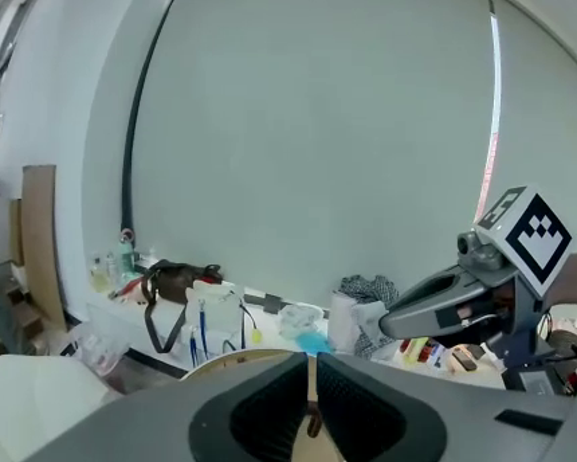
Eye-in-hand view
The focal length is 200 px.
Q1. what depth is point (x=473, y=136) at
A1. 59.8 cm

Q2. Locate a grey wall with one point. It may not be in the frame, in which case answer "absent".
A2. (x=348, y=109)

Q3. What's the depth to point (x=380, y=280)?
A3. 70.0 cm

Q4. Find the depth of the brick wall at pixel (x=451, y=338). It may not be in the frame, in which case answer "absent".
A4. absent

